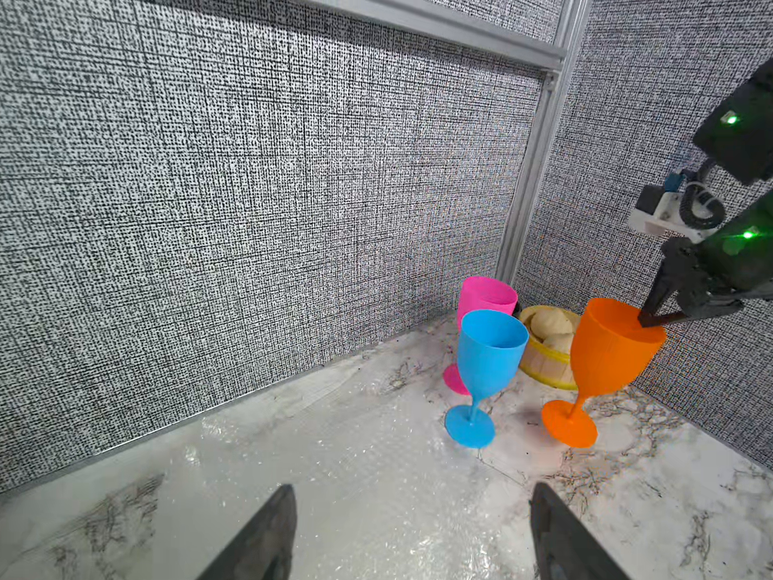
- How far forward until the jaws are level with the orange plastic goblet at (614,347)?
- Estimated 24.5 cm.
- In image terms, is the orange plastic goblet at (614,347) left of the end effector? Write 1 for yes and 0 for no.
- 0
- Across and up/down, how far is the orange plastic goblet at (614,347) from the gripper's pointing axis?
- It's 22.4 cm right and 11.2 cm down.
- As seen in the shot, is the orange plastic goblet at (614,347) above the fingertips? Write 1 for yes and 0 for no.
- 1.
